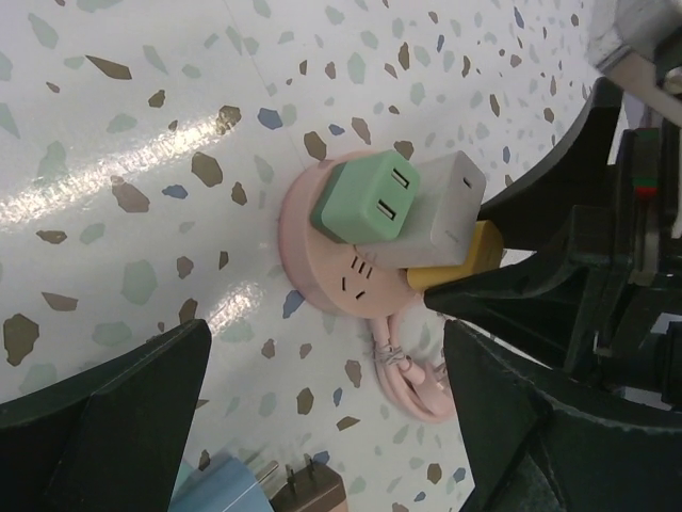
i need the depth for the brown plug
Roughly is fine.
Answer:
230 mm or so.
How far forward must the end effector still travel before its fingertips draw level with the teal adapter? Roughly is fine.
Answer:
That'd be 64 mm.
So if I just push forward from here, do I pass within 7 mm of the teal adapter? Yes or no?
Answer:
No.
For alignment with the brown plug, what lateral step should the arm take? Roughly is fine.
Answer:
It comes to 11 mm to the left.
